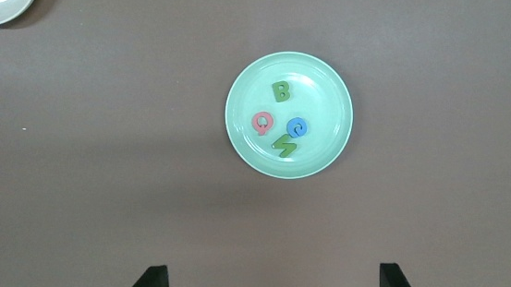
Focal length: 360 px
1. how far is the mint green plate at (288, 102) away from the gripper tips
Answer in a sentence.
The fingertips are 0.429 m from the mint green plate.
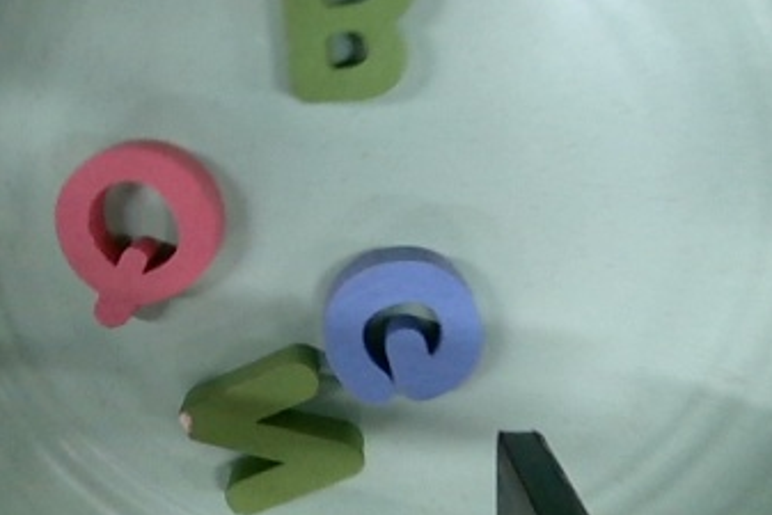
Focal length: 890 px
2. how far is the pink letter away from the gripper tips
Answer in a sentence.
The fingertips are 0.039 m from the pink letter.
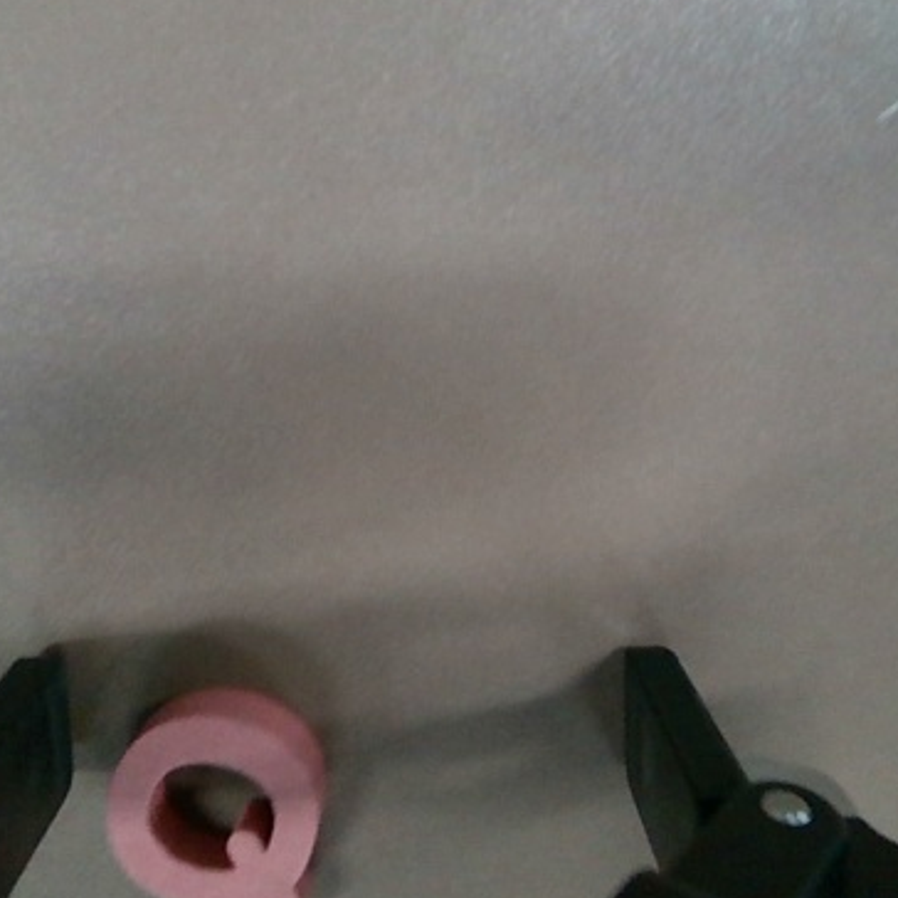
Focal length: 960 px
3. how far is the pink letter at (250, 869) away from the gripper tips
Answer in a sentence.
The fingertips are 0.033 m from the pink letter.
